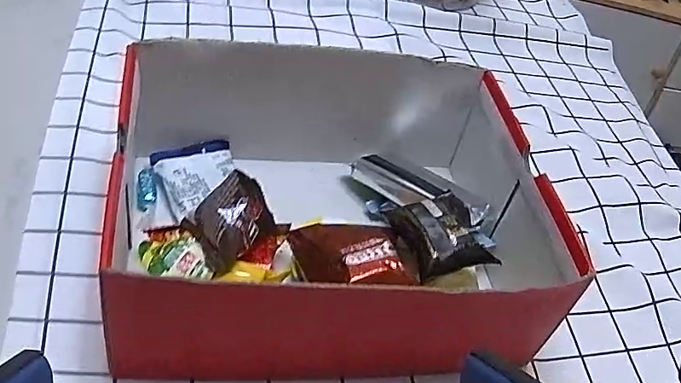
Query: Pulling the brown packet at [233, 217] toward the side edge of the photo it's farthest from: right or left? Return JSON.
Result: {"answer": "right"}
Query: To slide the brown packet at [233, 217] to the horizontal centre of the photo, which way should it move, right or left? Return JSON.
Result: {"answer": "right"}
